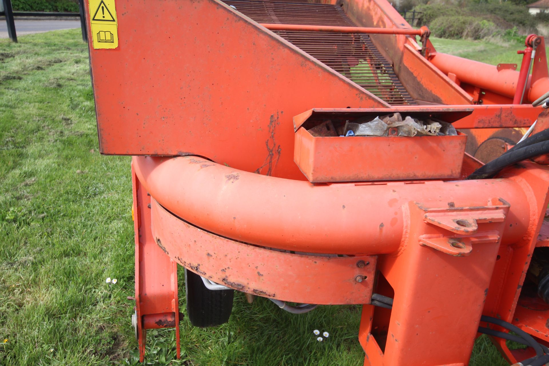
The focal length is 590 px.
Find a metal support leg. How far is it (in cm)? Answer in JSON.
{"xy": [152, 275], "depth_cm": 201.5}
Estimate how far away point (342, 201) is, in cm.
146.5
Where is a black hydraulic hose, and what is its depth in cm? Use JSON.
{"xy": [516, 331], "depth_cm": 160.3}
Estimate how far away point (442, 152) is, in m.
1.563
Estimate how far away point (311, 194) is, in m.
1.481
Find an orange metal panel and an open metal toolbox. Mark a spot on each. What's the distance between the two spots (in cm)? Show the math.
Orange metal panel: at (264, 266), depth ≈ 154.1 cm
Open metal toolbox: at (376, 149), depth ≈ 152.6 cm
Difference in the image plane ≈ 41.8 cm
Depth difference = 154.1 - 152.6 = 1.5 cm
Straight-line distance = √(difference in the image plane² + depth difference²) = √(41.8² + 1.5²) = 41.8 cm
